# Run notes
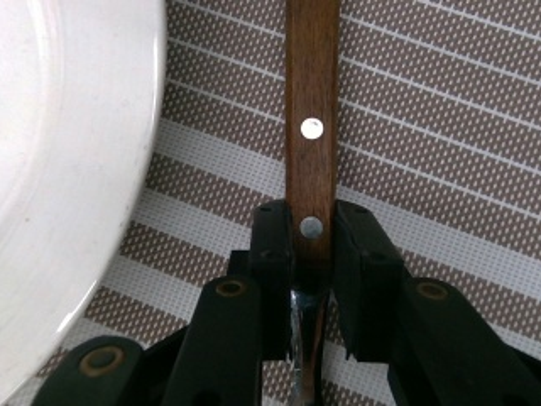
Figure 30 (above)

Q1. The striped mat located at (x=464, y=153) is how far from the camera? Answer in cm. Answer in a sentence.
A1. That's 11.0 centimeters.

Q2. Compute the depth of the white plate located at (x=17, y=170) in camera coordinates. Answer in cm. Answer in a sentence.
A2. It's roughly 11.0 centimeters from the lens.

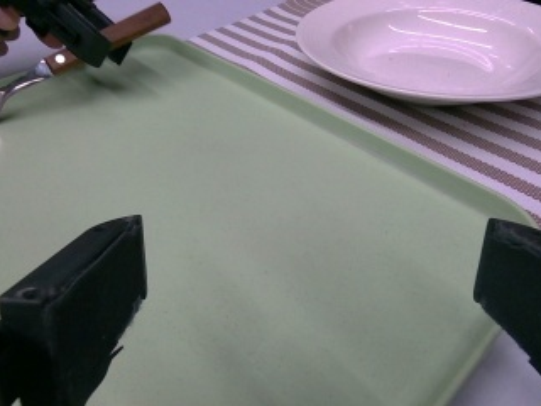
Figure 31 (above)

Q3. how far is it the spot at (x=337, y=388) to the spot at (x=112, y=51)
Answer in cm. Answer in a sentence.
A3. My estimate is 29.2 centimeters.

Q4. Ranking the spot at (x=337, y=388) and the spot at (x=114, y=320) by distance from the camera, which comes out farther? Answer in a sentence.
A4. The spot at (x=337, y=388) is the farther one.

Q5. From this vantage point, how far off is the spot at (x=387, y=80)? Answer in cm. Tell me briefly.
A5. 28.0 centimeters from the camera.

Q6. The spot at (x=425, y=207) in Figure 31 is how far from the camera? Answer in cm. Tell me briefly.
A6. Around 19.0 centimeters.

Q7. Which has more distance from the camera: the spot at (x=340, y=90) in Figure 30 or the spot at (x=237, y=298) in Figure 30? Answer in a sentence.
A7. The more distant is the spot at (x=340, y=90) in Figure 30.

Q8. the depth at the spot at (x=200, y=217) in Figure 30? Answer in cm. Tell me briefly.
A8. Depth: 11.5 centimeters.

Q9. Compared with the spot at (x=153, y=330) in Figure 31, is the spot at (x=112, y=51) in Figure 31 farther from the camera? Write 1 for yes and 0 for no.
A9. 1

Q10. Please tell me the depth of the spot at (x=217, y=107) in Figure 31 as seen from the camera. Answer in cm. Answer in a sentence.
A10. The spot at (x=217, y=107) in Figure 31 sits about 27.6 centimeters away.

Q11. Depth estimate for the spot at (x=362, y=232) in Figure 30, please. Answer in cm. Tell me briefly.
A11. Somewhere near 7.7 centimeters.

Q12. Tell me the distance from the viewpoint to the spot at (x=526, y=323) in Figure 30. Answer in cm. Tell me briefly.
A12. Maybe 10.6 centimeters.

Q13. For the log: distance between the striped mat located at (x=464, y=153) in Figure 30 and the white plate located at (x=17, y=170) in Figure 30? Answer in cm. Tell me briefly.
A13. ~13.4 centimeters

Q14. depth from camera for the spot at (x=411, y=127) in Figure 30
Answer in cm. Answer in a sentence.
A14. I'd say 11.2 centimeters.

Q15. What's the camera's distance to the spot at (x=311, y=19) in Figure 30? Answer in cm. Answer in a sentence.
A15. The depth is 8.3 centimeters.

